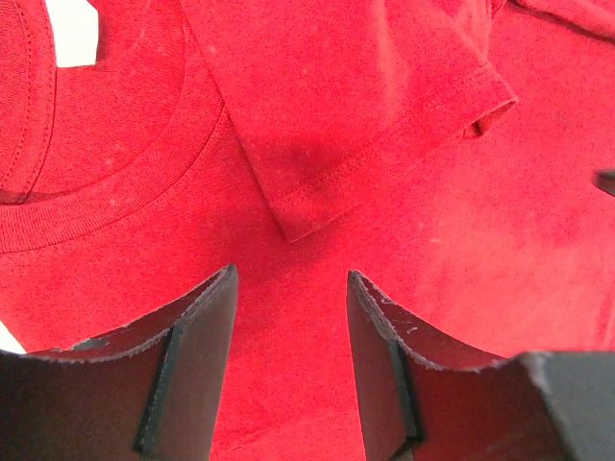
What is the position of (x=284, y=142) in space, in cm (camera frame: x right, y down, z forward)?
(-1.1, -4.5, 18.8)

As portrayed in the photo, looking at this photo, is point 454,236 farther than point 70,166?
Yes

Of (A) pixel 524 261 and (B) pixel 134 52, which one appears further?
(A) pixel 524 261

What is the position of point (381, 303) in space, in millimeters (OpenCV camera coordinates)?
(21, 20, 106)

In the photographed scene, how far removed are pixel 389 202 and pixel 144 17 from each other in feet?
0.501

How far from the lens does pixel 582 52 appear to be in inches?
9.93

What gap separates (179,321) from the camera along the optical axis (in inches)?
3.55

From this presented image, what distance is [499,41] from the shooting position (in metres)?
0.226

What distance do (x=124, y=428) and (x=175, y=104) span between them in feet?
0.466

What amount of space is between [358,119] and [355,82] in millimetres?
18

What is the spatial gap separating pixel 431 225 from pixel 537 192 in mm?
94

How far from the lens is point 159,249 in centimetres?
18.1

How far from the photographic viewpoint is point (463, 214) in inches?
9.68

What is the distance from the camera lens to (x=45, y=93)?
0.150 m

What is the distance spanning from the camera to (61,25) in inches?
5.79

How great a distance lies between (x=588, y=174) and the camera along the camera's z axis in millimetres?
283

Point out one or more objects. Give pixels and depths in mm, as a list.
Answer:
- folded-in sleeve (384, 106): 194 mm
- collar (115, 182): 167 mm

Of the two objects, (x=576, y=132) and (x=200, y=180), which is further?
(x=576, y=132)
